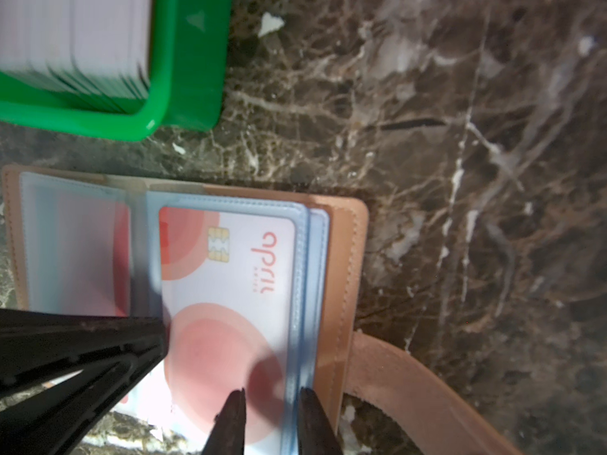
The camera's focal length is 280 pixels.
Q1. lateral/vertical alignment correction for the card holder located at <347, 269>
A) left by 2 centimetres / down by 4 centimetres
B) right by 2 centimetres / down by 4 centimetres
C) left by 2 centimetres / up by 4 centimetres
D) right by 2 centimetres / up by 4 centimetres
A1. D)

